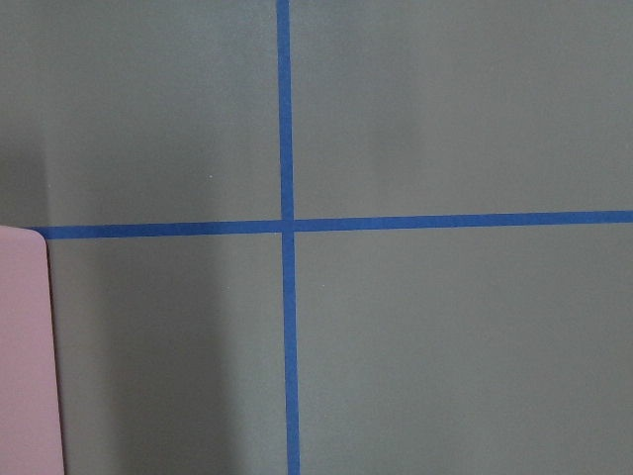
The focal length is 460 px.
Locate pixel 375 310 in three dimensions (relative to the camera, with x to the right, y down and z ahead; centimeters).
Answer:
(4.7, 6.0, 36.9)

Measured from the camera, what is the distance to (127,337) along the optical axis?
35.9 cm

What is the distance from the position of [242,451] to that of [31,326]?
0.605ft

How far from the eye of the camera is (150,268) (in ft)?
1.178

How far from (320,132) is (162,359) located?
0.219 m

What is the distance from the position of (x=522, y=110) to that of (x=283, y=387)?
11.67 inches

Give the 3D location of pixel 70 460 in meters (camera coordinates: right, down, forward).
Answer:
(-0.194, 0.177, 0.358)

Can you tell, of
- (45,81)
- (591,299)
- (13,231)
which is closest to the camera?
(13,231)

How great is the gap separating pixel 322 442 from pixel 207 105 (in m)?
0.284

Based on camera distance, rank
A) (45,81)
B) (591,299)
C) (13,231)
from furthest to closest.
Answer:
1. (591,299)
2. (45,81)
3. (13,231)

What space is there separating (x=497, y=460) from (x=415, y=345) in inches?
4.64

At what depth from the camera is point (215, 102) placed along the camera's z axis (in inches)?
14.17

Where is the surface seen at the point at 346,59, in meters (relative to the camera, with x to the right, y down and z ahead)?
(0.023, -0.141, 0.365)

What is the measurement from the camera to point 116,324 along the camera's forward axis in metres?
0.358

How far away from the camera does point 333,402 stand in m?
0.368

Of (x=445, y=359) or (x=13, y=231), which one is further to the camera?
(x=445, y=359)

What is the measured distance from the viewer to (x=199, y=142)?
0.360 m

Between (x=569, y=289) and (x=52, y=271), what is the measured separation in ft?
1.359

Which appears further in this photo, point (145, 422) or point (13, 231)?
point (145, 422)

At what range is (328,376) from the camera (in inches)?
14.48

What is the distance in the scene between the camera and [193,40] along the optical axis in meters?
0.359

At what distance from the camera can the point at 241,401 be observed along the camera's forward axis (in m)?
0.364
